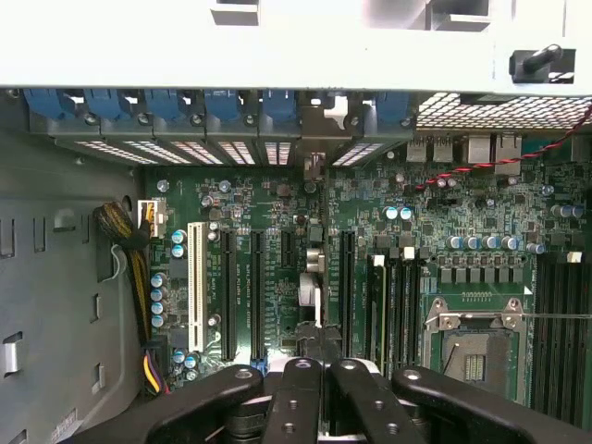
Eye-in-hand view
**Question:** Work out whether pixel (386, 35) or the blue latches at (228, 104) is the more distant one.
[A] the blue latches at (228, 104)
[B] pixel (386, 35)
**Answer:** [A] the blue latches at (228, 104)

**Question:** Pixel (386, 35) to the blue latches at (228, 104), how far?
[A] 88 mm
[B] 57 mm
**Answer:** [B] 57 mm

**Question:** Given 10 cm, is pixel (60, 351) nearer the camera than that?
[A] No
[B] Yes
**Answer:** [A] No

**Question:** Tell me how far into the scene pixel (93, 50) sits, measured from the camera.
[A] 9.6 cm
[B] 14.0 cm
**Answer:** [A] 9.6 cm

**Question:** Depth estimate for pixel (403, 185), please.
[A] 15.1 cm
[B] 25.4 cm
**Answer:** [B] 25.4 cm

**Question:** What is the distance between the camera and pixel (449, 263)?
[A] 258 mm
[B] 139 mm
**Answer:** [A] 258 mm

